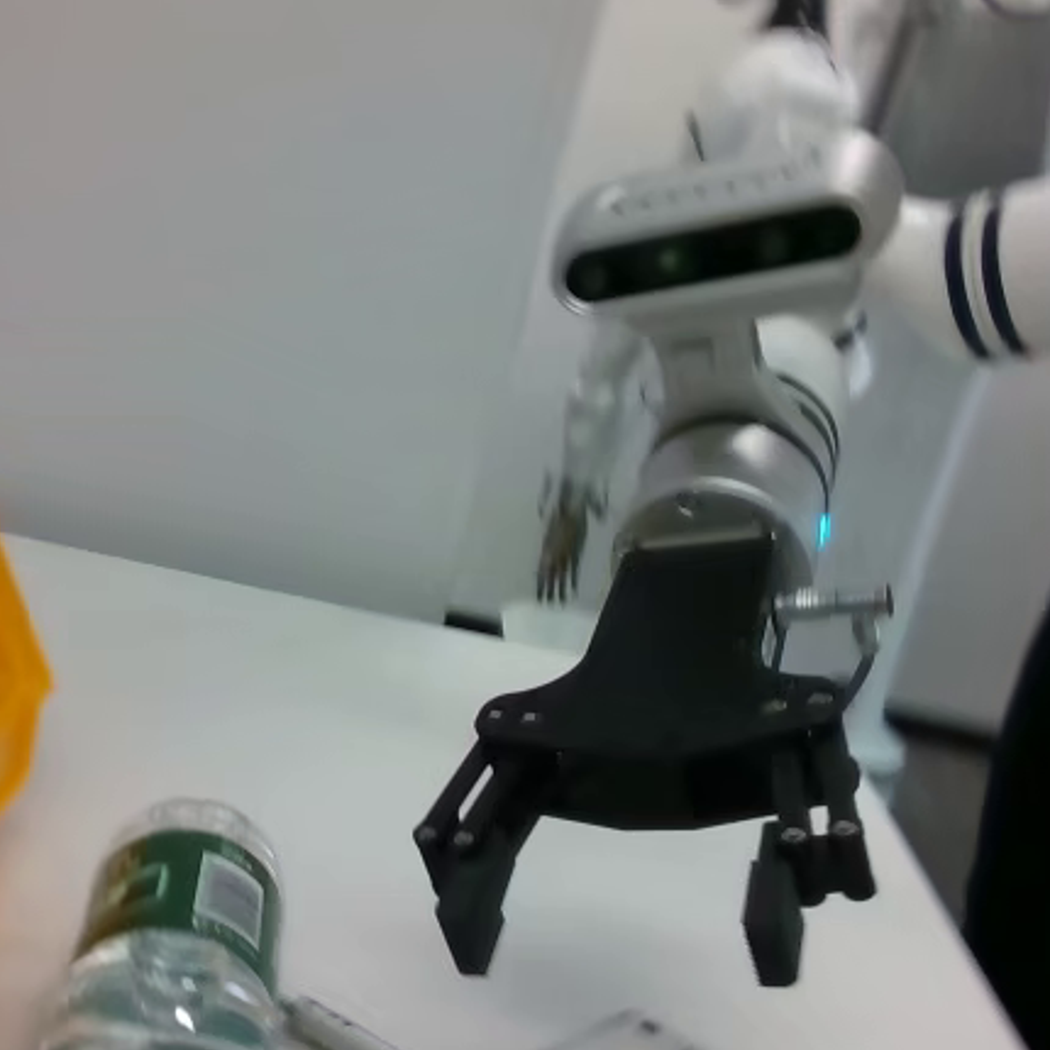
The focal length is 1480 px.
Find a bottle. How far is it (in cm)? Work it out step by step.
Position in the image: (159, 1041)
Endpoints: (68, 975), (273, 987)
Span in pixels = √((273 - 68)² + (987 - 975)²) = 205 px
Real span ≈ 5.4 cm
Depth = focal length · real span / span in pixels = 1480 · 5.4 / 205 = 39.0 cm
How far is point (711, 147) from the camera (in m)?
1.93
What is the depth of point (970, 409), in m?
1.93
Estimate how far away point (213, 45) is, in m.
0.79
